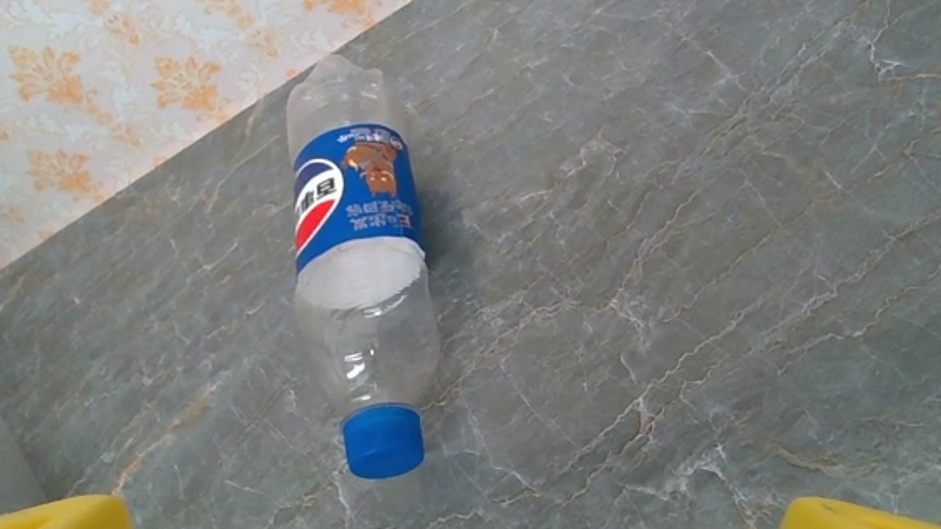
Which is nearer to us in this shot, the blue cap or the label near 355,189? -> Going with the blue cap.
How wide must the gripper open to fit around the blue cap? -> Probably around 2.9 cm.
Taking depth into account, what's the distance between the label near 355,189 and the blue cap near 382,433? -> My estimate is 11.5 cm.
